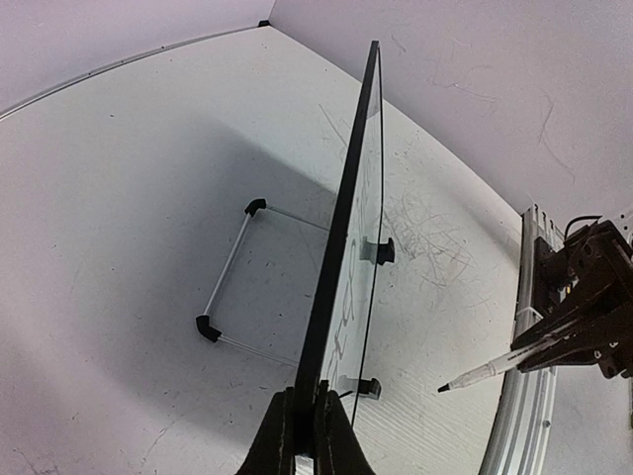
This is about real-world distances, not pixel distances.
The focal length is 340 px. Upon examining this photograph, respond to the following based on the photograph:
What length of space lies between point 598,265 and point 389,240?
0.798 ft

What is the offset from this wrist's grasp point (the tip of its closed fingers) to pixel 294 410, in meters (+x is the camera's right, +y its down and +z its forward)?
(-0.004, -0.007, -0.016)

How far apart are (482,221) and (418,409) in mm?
366

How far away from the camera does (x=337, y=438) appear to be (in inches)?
2.57

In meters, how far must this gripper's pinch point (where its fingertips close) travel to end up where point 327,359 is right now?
0.015

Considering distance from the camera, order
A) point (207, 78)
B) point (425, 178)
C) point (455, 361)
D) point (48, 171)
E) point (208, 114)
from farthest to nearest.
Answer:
1. point (425, 178)
2. point (207, 78)
3. point (208, 114)
4. point (455, 361)
5. point (48, 171)

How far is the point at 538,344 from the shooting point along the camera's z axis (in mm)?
160

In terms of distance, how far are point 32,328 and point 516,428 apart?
52.3 cm

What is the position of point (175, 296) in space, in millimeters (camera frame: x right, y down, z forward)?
(-117, 57, 278)

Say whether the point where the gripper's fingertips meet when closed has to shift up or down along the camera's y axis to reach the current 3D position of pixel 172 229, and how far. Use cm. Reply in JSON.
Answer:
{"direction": "up", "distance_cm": 5.4}

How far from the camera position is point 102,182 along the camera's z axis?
0.308 meters

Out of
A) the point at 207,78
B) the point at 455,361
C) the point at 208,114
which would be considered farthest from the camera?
the point at 207,78

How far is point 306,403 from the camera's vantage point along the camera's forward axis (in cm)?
7.8

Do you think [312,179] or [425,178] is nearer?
[312,179]

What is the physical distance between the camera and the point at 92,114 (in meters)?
0.351

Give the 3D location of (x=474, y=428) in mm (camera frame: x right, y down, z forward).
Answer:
(190, 225, 307)

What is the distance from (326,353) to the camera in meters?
0.090

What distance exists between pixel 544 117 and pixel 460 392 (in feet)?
1.752

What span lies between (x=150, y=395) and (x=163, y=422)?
23 mm

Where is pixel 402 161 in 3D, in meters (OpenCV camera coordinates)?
(0.156, -0.116, 0.537)

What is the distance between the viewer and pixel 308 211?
395 millimetres

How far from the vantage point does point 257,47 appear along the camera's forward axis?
595mm

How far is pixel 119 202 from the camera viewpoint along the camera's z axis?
305 mm

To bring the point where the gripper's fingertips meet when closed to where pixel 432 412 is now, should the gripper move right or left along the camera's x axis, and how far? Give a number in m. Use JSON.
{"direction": "right", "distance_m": 0.131}

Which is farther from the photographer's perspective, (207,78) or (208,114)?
(207,78)

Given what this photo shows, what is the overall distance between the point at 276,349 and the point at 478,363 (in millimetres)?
259

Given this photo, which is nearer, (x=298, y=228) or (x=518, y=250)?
(x=298, y=228)
